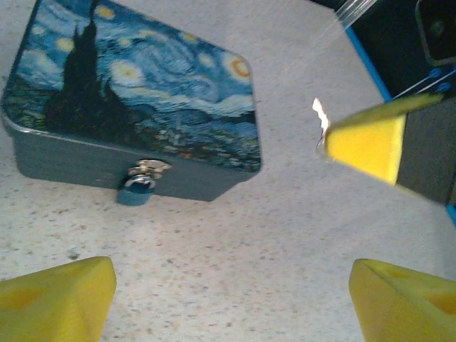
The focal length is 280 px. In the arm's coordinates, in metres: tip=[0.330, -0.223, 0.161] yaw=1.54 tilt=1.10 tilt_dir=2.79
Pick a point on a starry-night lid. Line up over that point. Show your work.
Starry-night lid: at (103, 73)
Where the gripper would land: (125, 303)
Offset right in the picture ≈ -0.060 m
Offset up in the picture ≈ 0.131 m
Picture right, in the arm's axes = (cos(yaw), sin(yaw)) = (cos(1.54), sin(1.54)) = (0.031, 1.000)
Picture up, in the arm's axes = (-sin(yaw), cos(yaw)) = (-1.000, 0.031)
Move = offset right × picture right + offset up × picture up = -0.060 × (0.031, 1.000) + 0.131 × (-1.000, 0.031) = (-0.133, -0.056) m
New position = tip + move = (0.330, -0.223) + (-0.133, -0.056) = (0.197, -0.279) m
Distance to move = √((-0.133)² + (-0.056)²) = 0.144 m
Lined up already (within 0.02 m)? 0.144 ≥ 0.02, so no
